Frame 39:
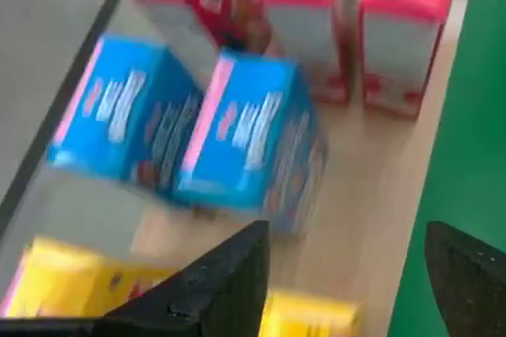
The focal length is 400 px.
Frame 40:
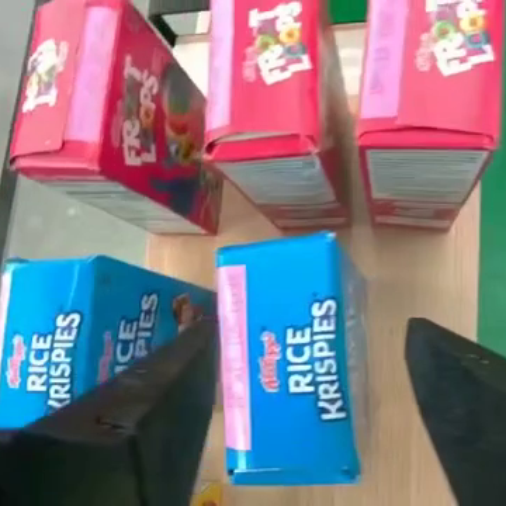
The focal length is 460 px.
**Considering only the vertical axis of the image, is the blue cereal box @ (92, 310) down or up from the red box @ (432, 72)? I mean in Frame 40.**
down

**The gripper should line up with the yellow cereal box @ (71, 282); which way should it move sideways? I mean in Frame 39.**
left

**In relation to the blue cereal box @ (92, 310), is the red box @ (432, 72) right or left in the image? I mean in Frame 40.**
right

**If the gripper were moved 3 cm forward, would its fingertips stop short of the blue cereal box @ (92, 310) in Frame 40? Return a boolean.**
true

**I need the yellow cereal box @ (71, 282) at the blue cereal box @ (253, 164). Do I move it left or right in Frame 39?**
right

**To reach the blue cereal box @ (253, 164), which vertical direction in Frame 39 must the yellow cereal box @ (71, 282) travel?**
up

